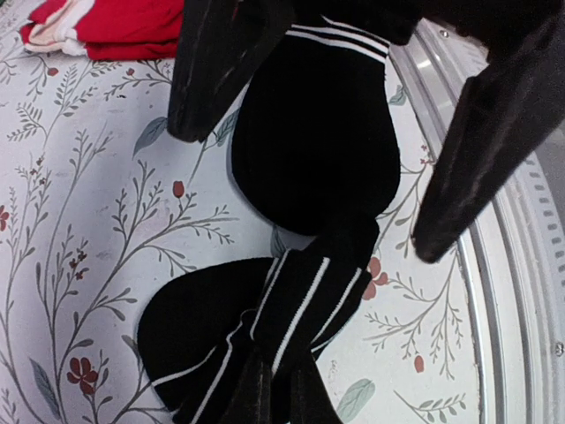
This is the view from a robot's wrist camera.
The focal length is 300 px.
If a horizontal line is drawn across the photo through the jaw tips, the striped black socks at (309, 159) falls above it.
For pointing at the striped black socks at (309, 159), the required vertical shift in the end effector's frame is up.
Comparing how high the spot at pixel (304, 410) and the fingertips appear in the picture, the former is lower.
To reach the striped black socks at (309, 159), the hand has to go right.
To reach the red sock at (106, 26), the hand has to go left.
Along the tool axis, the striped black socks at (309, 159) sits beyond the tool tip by 70mm.
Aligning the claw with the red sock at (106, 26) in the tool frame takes 112mm left and 128mm up.
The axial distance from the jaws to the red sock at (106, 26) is 119mm.
